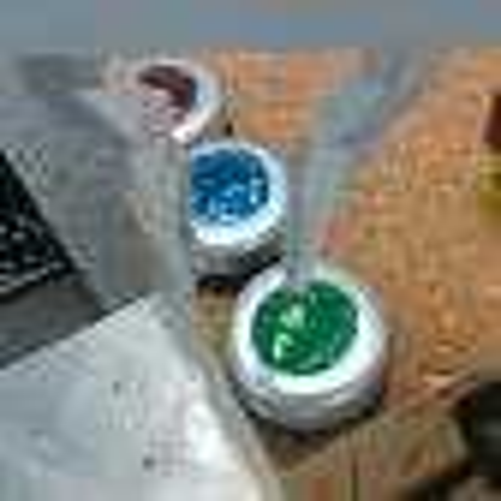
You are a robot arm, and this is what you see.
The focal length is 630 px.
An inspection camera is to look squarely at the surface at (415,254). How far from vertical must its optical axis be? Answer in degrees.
0
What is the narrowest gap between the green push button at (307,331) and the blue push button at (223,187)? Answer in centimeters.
4
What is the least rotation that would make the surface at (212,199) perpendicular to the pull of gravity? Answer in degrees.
10
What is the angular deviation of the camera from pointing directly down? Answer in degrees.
34
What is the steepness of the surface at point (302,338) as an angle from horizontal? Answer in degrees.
7
